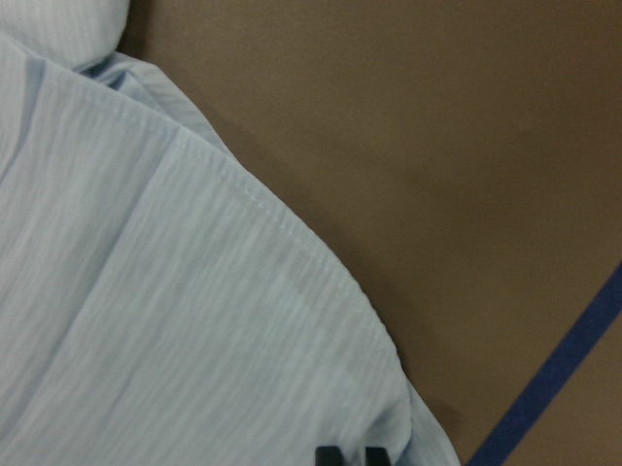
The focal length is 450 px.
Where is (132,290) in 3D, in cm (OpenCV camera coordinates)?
(-7.1, 2.4, 17.9)

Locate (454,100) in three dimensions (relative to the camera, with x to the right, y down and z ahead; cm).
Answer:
(5.1, -4.7, 16.2)

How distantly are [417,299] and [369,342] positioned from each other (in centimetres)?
2.4

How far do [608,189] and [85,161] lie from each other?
19.3 cm

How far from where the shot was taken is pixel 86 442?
182 mm

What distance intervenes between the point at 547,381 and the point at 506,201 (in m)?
0.07

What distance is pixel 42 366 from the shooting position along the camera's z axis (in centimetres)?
18.2

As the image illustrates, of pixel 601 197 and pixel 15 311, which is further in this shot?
pixel 15 311

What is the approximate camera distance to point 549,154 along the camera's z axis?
0.16m

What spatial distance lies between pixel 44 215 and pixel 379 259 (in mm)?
135

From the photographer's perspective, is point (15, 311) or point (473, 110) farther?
point (15, 311)

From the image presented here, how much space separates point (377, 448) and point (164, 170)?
128 mm

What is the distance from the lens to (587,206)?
157mm

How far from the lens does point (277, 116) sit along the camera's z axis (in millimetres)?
172

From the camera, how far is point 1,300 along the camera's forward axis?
0.18 m

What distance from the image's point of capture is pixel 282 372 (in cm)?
16.9

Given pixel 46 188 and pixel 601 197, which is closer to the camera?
pixel 601 197

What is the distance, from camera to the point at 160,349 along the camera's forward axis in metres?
0.18

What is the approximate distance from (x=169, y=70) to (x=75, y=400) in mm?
138

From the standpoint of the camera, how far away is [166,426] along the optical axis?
0.582 feet

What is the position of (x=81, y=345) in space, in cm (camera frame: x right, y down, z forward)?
(-9.3, 4.6, 18.1)
